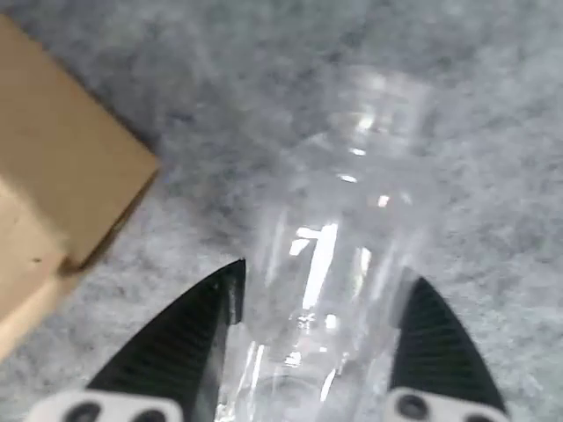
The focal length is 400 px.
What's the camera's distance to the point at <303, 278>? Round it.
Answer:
5 in.
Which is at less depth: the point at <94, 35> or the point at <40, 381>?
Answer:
The point at <94, 35>.
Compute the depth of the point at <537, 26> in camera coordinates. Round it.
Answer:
4 in.
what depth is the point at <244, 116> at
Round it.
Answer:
4 in.
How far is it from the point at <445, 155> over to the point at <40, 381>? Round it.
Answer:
6 in.
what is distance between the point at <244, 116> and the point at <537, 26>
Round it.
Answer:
3 in.
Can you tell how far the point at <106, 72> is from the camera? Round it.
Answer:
4 in.
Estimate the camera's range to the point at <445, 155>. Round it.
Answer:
4 in.
